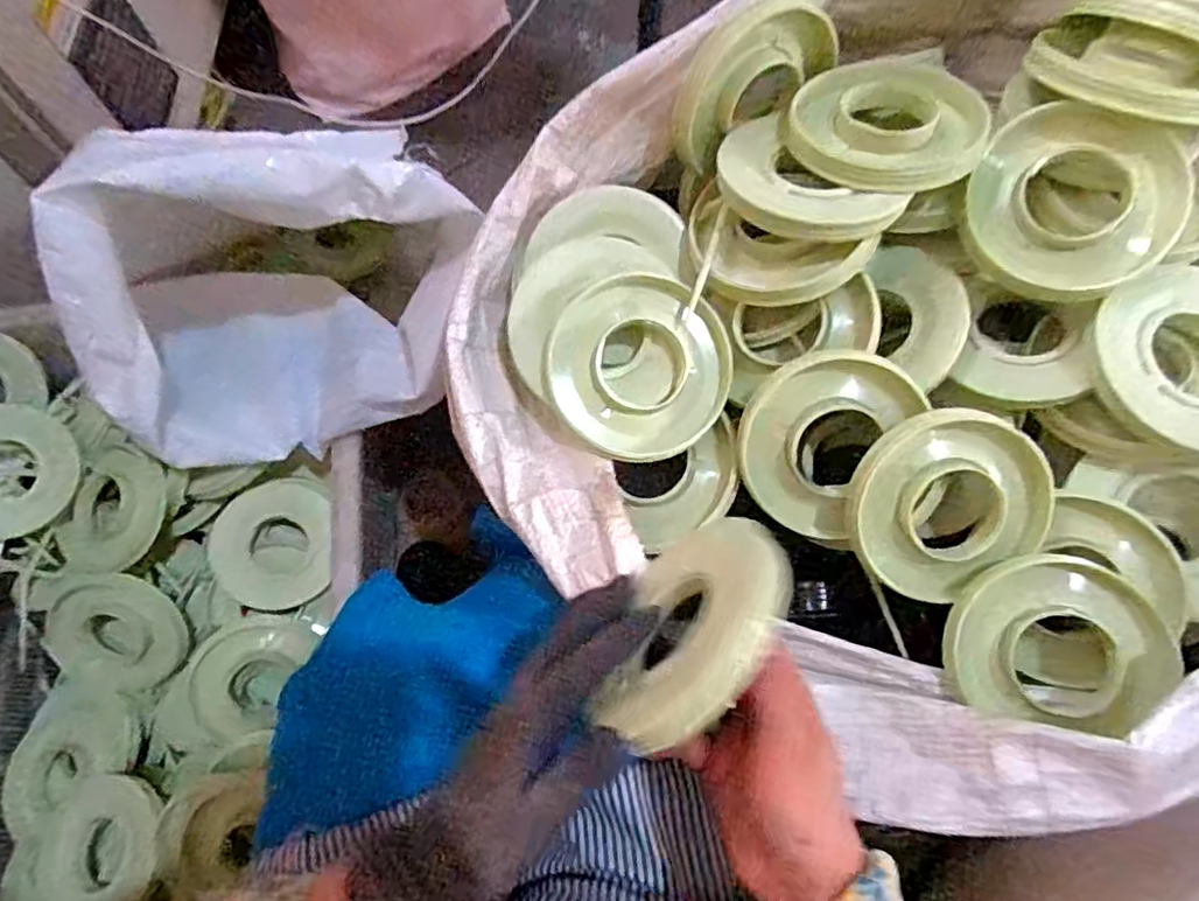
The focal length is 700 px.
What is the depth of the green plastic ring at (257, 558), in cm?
75.6
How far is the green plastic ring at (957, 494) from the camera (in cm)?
48.5
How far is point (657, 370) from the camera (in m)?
0.492
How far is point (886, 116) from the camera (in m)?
0.475
